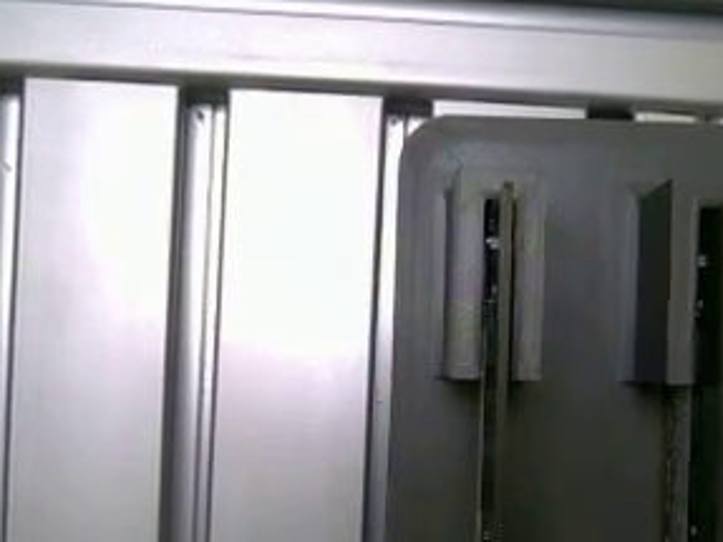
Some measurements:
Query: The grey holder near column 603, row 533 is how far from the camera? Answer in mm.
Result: 179
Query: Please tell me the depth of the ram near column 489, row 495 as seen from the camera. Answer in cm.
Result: 17.2
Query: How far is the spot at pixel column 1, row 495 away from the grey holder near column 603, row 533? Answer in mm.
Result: 116
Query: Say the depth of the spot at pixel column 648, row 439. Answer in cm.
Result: 18.1
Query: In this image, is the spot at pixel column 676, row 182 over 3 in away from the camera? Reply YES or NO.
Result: YES
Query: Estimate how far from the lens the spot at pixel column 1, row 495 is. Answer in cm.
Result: 19.2
